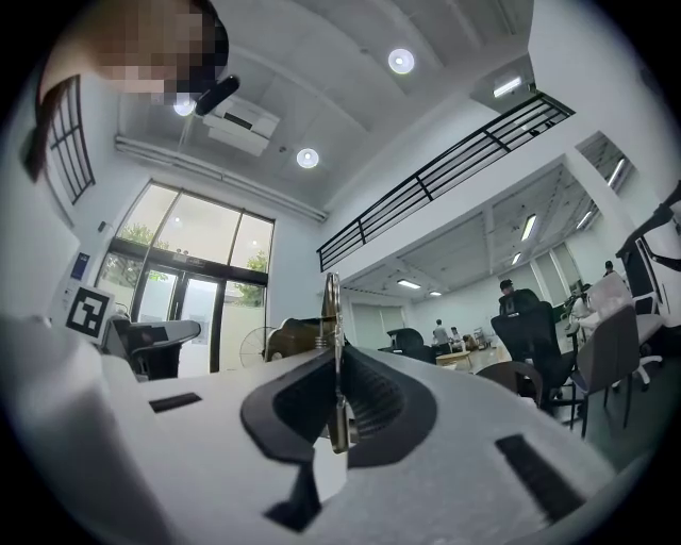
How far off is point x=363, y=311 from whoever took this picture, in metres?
Point x=363, y=311 is at a depth of 4.987 metres.
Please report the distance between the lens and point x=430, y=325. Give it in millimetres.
Seen from the camera, point x=430, y=325 lies at a depth of 6201 millimetres.
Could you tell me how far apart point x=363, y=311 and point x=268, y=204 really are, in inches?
Point x=363, y=311 and point x=268, y=204 are 168.5 inches apart.
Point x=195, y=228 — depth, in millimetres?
Point x=195, y=228 is at a depth of 2752 millimetres.
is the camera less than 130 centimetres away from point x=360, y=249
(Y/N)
N
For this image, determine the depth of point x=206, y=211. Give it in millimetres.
Point x=206, y=211 is at a depth of 3078 millimetres.
